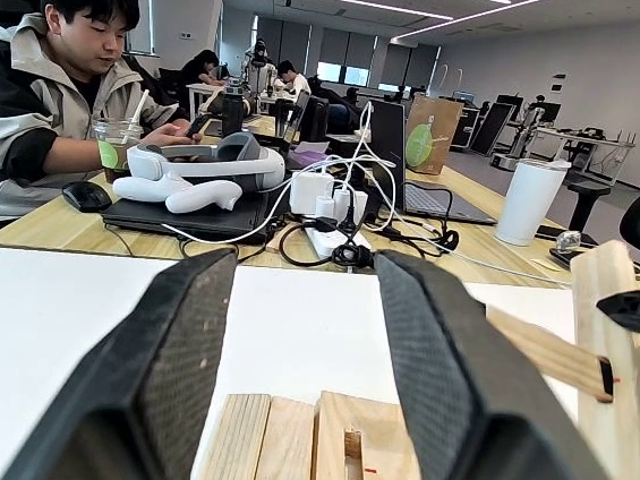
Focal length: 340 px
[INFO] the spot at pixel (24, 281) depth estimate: 39.2 cm
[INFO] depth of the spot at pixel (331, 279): 50.3 cm
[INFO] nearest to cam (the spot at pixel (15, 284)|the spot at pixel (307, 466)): the spot at pixel (307, 466)
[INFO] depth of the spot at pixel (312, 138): 114.9 cm
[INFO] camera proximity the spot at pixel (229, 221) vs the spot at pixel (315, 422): the spot at pixel (315, 422)
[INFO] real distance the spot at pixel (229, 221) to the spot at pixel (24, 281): 28.4 cm
